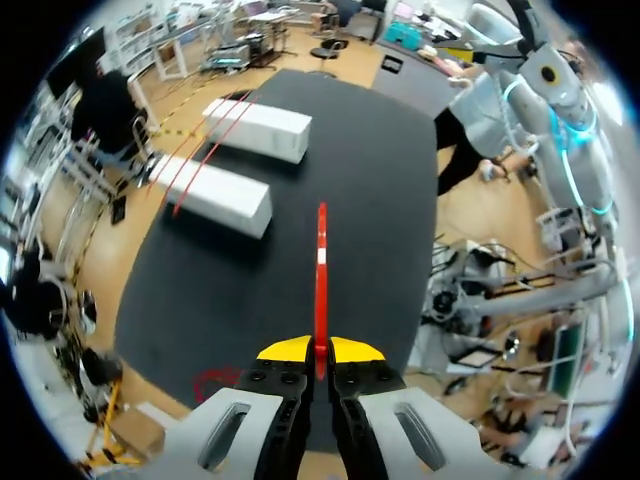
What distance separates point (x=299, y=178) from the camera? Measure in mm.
about 491 mm
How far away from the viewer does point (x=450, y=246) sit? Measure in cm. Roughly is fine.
about 117 cm
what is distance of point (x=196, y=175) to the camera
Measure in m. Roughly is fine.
about 0.33 m
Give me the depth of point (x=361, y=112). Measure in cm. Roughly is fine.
about 61 cm
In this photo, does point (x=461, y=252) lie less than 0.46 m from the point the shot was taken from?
no
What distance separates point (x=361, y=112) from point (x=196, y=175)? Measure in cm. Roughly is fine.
about 57 cm
